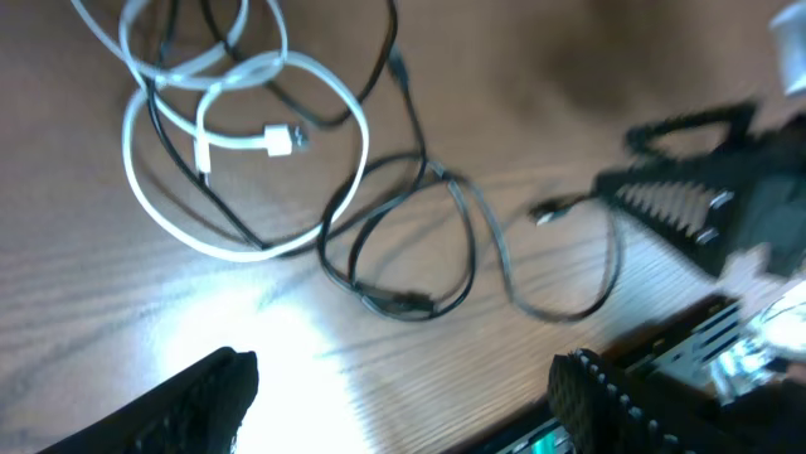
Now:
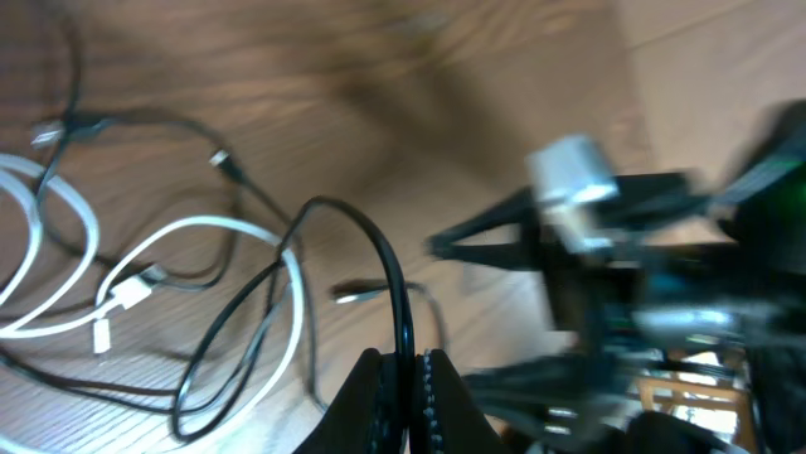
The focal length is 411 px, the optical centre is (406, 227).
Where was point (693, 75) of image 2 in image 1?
out of view
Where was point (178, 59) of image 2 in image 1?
out of view
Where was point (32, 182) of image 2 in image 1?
out of view
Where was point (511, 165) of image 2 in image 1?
[679, 92]
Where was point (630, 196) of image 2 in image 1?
moved
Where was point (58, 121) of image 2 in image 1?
out of view
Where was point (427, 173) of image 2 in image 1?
[589, 66]
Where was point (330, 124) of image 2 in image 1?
out of view
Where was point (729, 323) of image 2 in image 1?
out of view
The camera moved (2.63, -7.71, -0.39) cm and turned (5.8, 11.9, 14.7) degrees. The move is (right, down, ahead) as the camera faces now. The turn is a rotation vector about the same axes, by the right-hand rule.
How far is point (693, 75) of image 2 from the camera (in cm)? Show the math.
Same point in image 1: out of view, so can't triangulate
Depth by eye ≈ 68.4 cm
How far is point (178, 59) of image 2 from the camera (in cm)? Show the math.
Same point in image 1: out of view, so can't triangulate
Depth by eye ≈ 26.2 cm
